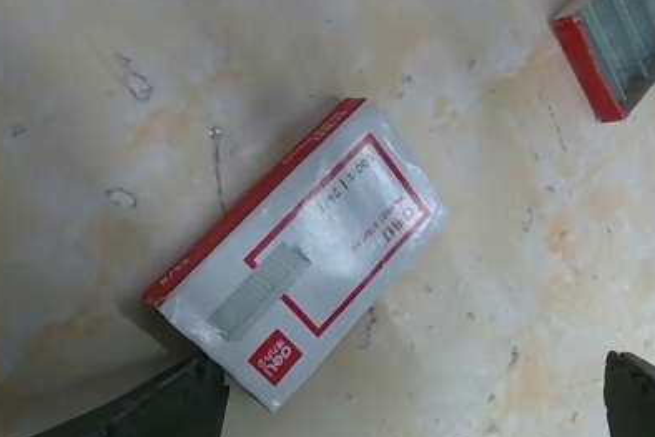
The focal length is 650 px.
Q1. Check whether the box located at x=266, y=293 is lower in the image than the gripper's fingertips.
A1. no

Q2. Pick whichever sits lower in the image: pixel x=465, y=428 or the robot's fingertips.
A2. pixel x=465, y=428

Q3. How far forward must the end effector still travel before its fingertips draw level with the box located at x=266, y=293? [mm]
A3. 12 mm

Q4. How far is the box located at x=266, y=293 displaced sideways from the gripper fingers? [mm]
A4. left by 34 mm

